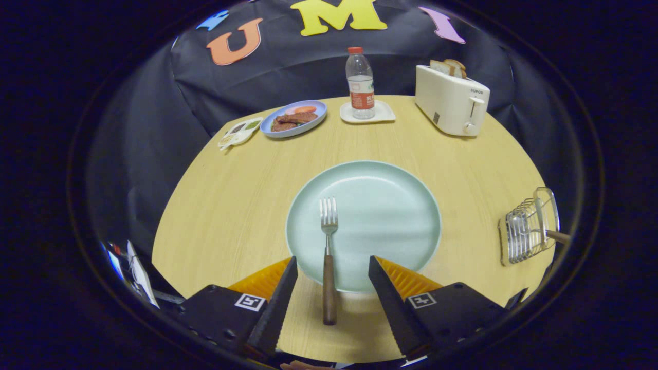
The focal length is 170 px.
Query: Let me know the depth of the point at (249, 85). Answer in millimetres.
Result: About 543 mm.
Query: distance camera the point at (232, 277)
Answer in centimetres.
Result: Roughly 19.5 cm from the viewpoint.
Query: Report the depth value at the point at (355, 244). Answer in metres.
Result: About 0.203 m from the camera.
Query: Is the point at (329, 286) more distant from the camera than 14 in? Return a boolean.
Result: False
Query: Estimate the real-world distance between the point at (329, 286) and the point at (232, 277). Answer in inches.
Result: Around 7.0 in, point to point.
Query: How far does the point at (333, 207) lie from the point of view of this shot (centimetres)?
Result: It's roughly 24.2 cm from the lens.
